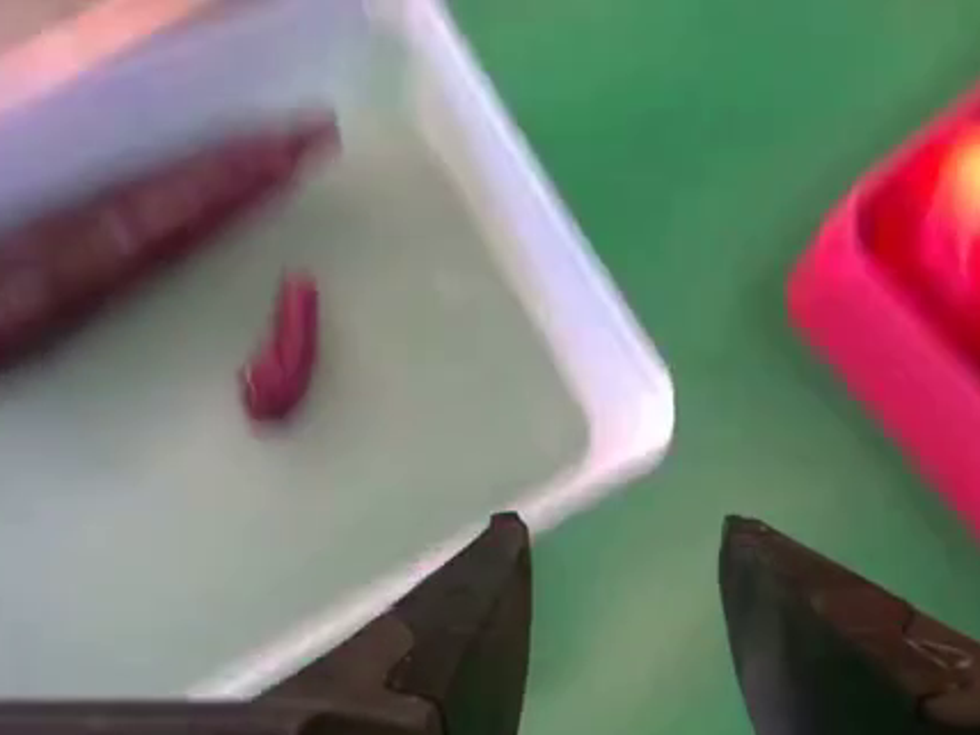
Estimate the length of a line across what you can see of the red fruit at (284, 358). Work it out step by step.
True span ≈ 5.3 cm
Endpoints: (256, 420), (316, 289)
Apparent span = √((316 − 256)² + (420 − 289)²) = 144 px
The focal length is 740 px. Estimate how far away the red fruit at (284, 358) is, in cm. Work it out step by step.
Depth = focal length × true span / apparent span = 740 × 5.3 / 144 = 27.2 cm
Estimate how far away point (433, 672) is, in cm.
6.3
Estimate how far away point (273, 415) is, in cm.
26.8
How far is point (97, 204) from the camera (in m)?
0.245
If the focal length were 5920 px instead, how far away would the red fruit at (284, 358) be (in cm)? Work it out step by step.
Depth = focal length × true span / apparent span = 5920 × 5.3 / 144 = 217.9 cm
